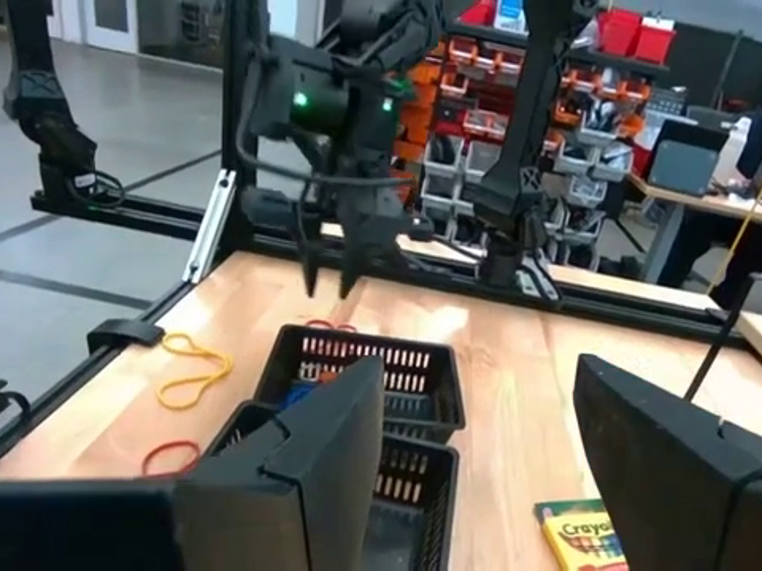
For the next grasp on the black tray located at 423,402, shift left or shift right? Left, that's it.
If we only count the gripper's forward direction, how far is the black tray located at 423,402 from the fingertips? Roughly 31.2 centimeters ahead of the tips.
